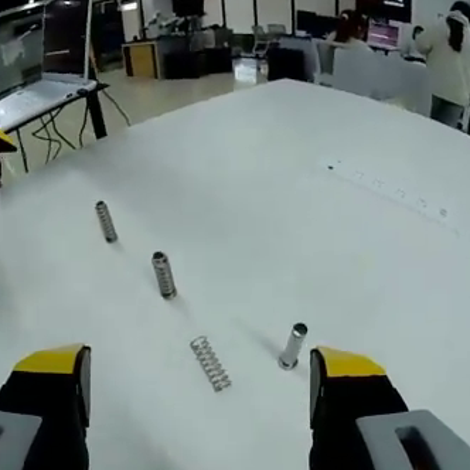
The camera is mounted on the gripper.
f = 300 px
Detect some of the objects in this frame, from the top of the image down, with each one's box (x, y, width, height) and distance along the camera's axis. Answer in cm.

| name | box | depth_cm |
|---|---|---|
| computer monitor | [367, 18, 32, 32] | 220.7 |
| gray mesh chair | [249, 24, 21, 34] | 501.2 |
| metal pin | [96, 201, 22, 41] | 37.0 |
| metal pin | [151, 252, 26, 47] | 27.1 |
| metal pin | [277, 323, 30, 46] | 22.2 |
| metal spring | [190, 336, 42, 56] | 25.5 |

